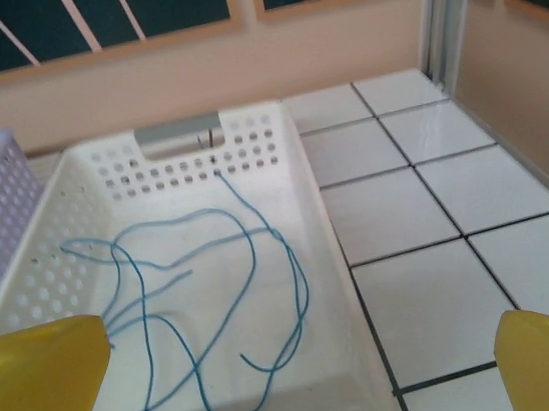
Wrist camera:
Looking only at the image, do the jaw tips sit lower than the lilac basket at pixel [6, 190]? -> Yes
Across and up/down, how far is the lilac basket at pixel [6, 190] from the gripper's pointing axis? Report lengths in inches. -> Left by 10.9 inches, down by 3.8 inches
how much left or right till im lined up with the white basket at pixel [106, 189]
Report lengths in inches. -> Left by 7.2 inches
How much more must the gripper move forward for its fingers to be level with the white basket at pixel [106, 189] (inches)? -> Around 10.8 inches
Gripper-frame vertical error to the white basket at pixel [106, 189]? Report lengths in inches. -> Down by 3.9 inches
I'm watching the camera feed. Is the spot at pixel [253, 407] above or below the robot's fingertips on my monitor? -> Below
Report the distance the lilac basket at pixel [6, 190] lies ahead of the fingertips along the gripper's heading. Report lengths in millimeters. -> Around 266 millimeters
